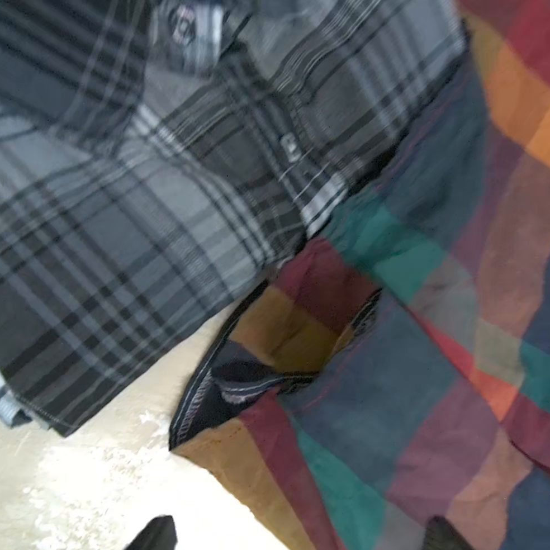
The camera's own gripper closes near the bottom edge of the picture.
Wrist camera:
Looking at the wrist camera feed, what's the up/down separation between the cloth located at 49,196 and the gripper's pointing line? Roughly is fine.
up 6 cm

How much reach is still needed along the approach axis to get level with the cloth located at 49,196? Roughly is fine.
approximately 9 cm

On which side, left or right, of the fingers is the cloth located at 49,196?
left

